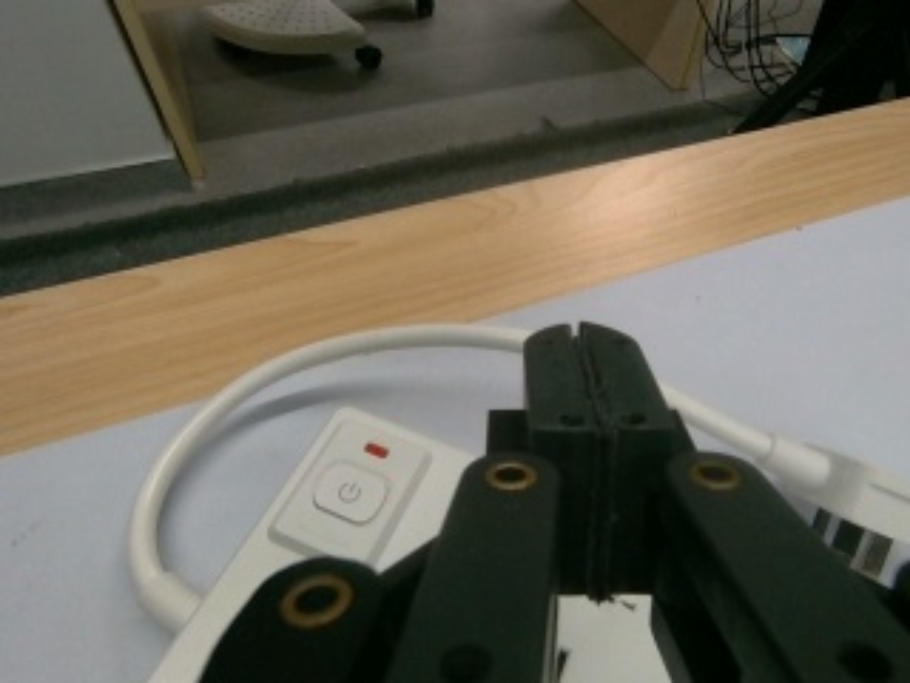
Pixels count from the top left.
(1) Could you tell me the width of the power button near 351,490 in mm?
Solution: 18 millimetres
